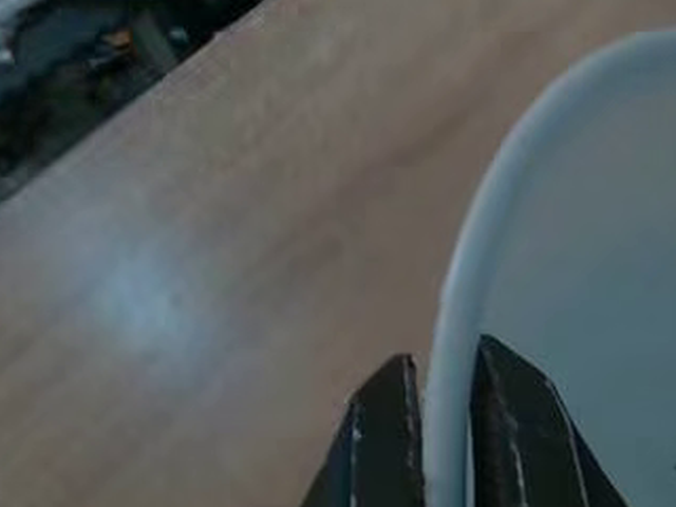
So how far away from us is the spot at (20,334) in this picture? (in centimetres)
38.4 centimetres.
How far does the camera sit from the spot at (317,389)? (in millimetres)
289 millimetres.
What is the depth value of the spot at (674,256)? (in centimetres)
13.5 centimetres.
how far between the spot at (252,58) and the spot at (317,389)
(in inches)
10.9 inches.
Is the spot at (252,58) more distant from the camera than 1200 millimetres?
No.
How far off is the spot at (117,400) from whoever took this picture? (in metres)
0.324 metres.
